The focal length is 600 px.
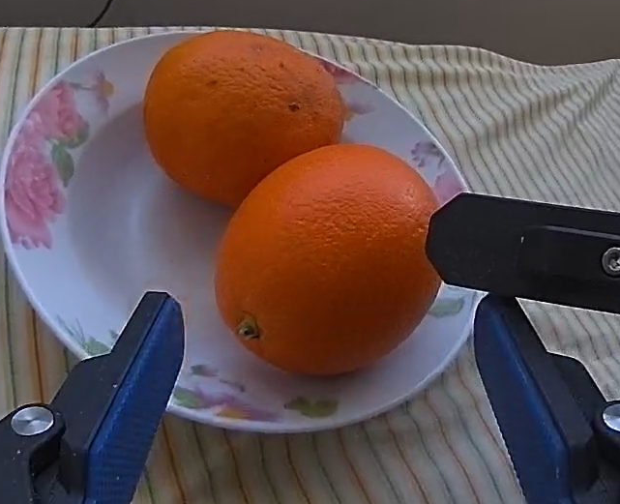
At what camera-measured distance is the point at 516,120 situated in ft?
1.085

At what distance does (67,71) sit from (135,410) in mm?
161

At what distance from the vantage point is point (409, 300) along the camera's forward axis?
0.165 metres

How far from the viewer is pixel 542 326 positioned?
244mm

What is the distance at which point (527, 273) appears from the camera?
9.4cm

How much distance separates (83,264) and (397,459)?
0.121 meters

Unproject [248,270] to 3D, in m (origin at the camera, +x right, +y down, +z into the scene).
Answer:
(-0.017, 0.005, 0.160)

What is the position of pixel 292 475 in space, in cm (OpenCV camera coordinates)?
(-0.6, 7.1, 18.1)

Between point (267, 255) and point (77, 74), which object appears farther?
point (77, 74)

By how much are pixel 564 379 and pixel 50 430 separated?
0.078 metres

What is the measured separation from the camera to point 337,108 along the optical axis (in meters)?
0.211

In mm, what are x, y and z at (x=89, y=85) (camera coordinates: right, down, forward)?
(-86, -62, 214)

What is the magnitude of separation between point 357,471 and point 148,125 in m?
0.138

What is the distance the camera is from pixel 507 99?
34.1 centimetres

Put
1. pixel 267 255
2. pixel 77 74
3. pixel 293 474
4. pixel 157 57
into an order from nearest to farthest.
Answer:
pixel 267 255 < pixel 293 474 < pixel 77 74 < pixel 157 57

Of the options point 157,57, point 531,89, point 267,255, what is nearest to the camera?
point 267,255

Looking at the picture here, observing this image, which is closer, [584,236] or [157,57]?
[584,236]

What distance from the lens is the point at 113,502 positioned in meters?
0.080

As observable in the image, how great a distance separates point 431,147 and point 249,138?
9.2 centimetres

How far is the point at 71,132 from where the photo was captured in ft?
0.671

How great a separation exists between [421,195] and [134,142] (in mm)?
117

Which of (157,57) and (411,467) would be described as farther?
(157,57)

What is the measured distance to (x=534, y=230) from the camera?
0.301 ft
